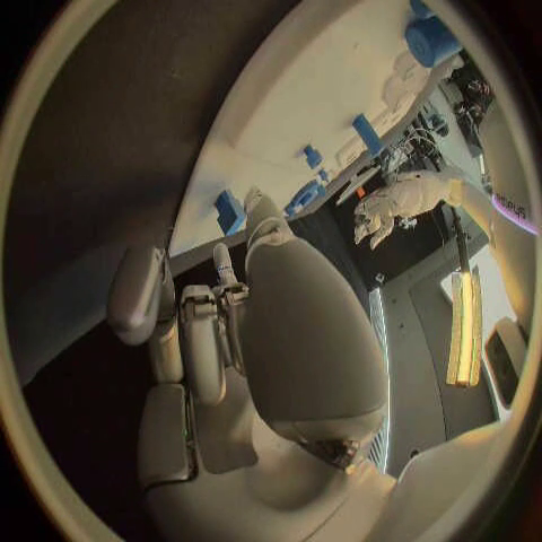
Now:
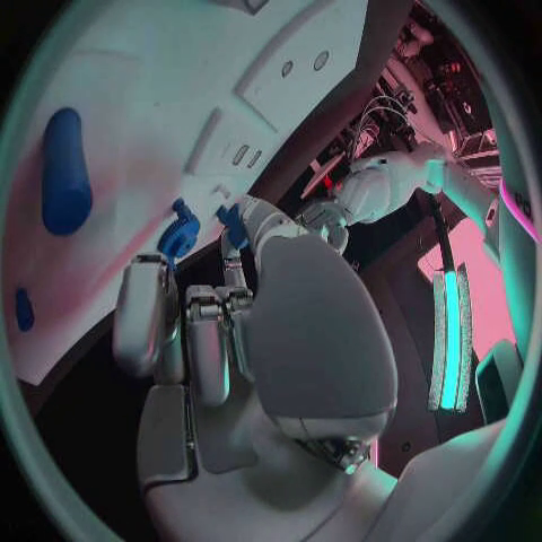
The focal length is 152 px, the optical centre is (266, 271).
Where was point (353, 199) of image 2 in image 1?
[399, 198]
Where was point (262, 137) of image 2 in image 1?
[359, 150]
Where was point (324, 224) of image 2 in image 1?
[378, 213]
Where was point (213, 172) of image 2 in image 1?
[340, 161]
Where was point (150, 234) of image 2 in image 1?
[304, 181]
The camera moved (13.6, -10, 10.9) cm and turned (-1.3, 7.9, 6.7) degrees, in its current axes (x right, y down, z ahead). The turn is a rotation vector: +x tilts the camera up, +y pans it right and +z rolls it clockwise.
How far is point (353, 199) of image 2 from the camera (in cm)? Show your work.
In image 1: (399, 198)
Lens distortion: too large to triangulate
Depth ≈ 23.0 cm
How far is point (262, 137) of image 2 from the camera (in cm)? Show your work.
In image 1: (359, 150)
Lens distortion: too large to triangulate
Depth ≈ 15.3 cm
